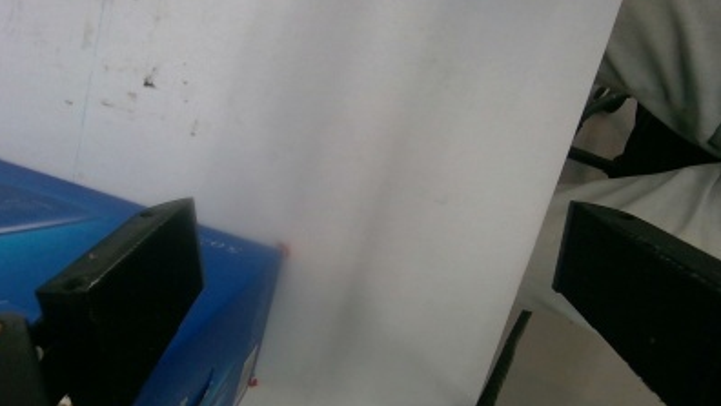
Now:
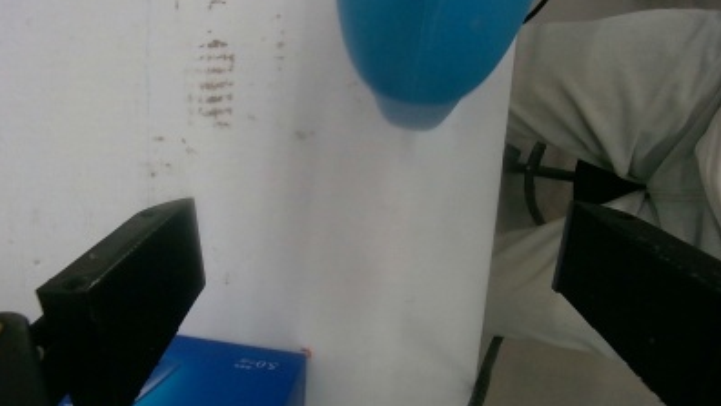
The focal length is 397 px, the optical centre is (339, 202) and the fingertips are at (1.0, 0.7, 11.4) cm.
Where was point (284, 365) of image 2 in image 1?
[251, 254]
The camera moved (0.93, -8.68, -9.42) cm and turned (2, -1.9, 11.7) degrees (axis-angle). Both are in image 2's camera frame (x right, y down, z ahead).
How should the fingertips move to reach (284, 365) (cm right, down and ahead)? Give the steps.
Same point in image 1: (251, 254)
Lens distortion: small
With the camera's turn undone = (251, 254) rotated by (-2, 1.9, -11.7) degrees = (278, 283)
Disparity in y = 283 - 365 = -82 px
Pixels from centre = 283 - 202 = 81 px
Depth = (focal length · move down - pixels from centre · move ahead) / disparity = (397 · (-8.68) - 81 · (-9.42)) / (-82) = (-3445.96 - (-763.02)) / (-82) = -2682.94 / (-82) = 32.7 cm
Right of the camera = (x - centre x) · depth / focal length = (284 - 339) · 32.7 / 397 = -4.5 cm
Down from the camera = (y - centre y) · depth / focal length = (365 - 202) · 32.7 / 397 = 13.4 cm
From the fingertips = (right, down, depth) - fingertips = (-4.5, 13.4, 32.7) - (1.0, 0.7, 11.4) = (-5.5, 12.7, 21.3) cm
If I closed now, would that point be between the fingertips? no
